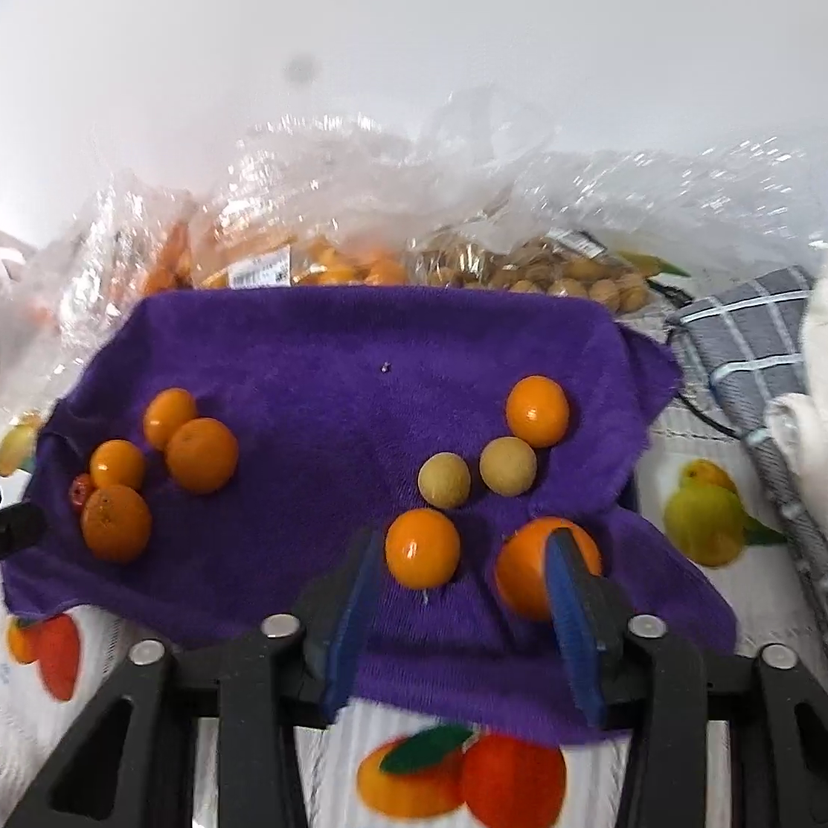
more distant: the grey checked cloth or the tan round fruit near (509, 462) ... grey checked cloth
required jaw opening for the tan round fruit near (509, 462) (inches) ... 1.0
